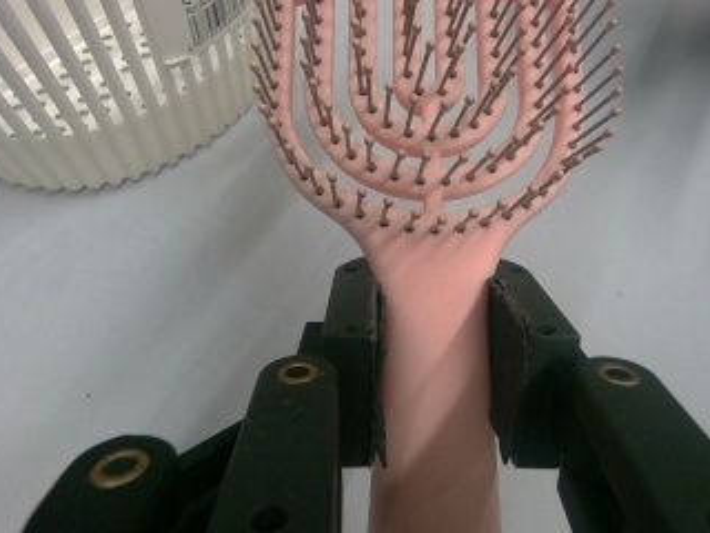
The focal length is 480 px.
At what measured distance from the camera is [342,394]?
78 millimetres

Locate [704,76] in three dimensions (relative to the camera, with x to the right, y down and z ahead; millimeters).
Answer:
(186, -101, 242)

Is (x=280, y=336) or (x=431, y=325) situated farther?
(x=280, y=336)

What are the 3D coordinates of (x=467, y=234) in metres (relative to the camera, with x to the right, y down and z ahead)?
(0.021, -0.006, 0.088)

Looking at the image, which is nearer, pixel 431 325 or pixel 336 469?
pixel 336 469

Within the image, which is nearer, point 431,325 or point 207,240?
point 431,325

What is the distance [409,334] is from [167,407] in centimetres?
9.8

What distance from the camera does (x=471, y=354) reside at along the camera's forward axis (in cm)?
8.8

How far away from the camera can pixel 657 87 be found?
236 millimetres

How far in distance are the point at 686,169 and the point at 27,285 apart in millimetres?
270

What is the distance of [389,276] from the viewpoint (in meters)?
0.090

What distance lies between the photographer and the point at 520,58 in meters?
0.085

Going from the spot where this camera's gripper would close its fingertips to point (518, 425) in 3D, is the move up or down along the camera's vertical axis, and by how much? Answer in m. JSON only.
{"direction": "down", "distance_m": 0.018}

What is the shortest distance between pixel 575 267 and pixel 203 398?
0.466ft

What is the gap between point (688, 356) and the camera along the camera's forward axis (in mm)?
164

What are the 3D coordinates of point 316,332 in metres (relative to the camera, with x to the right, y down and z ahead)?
(-0.007, 0.012, 0.090)

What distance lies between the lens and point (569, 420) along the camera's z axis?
0.073 metres

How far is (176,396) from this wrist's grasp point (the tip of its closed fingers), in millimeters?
90

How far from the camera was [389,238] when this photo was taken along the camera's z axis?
0.292ft

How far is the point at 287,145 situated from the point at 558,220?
142mm

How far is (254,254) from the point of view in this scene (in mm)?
180

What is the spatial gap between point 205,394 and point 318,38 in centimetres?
11.3

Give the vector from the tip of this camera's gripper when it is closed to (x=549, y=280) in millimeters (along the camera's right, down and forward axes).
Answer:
(57, -2, 66)

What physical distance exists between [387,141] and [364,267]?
1.07 inches

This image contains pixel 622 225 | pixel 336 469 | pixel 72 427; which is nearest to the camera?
pixel 336 469

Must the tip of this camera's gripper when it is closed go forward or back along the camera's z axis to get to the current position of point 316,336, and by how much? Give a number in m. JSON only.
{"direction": "back", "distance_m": 0.024}

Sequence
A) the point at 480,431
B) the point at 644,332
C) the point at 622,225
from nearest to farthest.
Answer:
the point at 480,431 → the point at 644,332 → the point at 622,225
